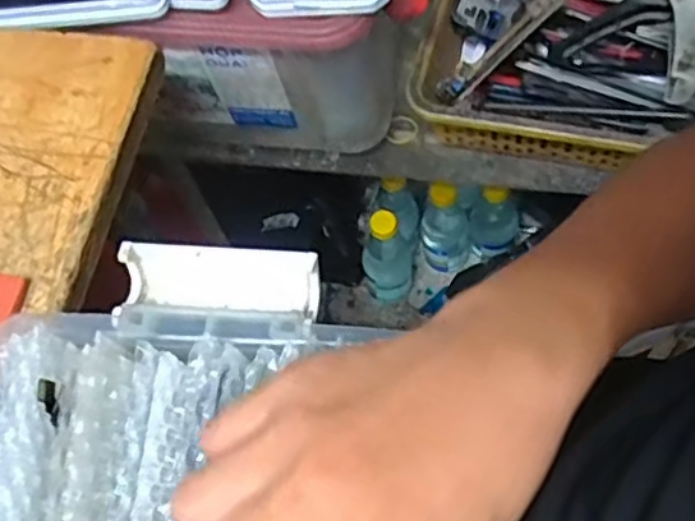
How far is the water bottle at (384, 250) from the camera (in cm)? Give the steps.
Endpoints: (387, 208), (387, 304)
Real size: about 12.5 cm
Size in pixels = 304 - 208 = 96 px
Focal length: about 730 px
Depth = focal length * real size / size in pixels = 730 * 12.5 / 96 = 95.1 cm
